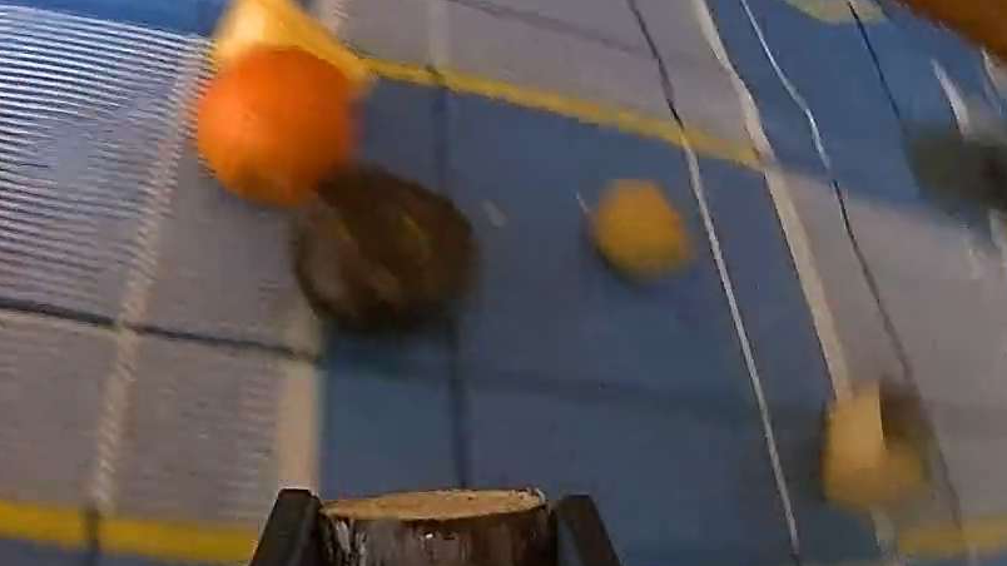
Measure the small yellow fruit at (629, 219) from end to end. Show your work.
Actual span ≈ 3.0 cm
Edge pixels: (608, 187), (666, 275)
Span in the image = √((666 - 608)² + (275 - 187)²) = 105 px
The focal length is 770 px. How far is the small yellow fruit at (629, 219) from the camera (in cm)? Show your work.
Distance = focal length × actual span / span in the image = 770 × 3.0 / 105 = 22.0 cm
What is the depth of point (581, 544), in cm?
10.0
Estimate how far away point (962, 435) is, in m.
0.234
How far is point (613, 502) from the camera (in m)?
0.178
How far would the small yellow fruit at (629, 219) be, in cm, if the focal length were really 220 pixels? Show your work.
Distance = focal length × actual span / span in the image = 220 × 3.0 / 105 = 6.3 cm
